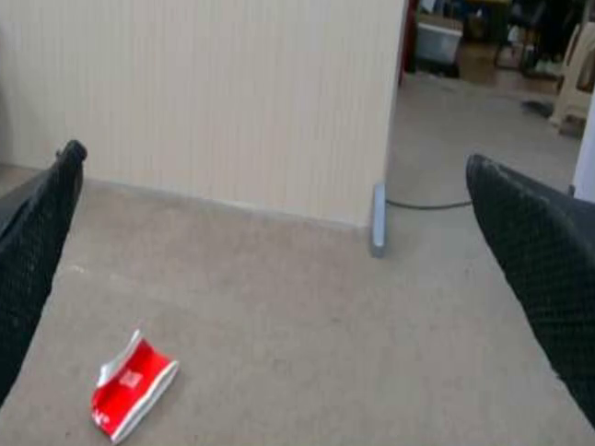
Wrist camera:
(1) Longest visible extent of the carton near 133,388, in centimeters? Number only.
Solution: 15.1
(2) What distance separates the carton near 133,388 from the camera, in centimeters? Number only.
Solution: 71.8
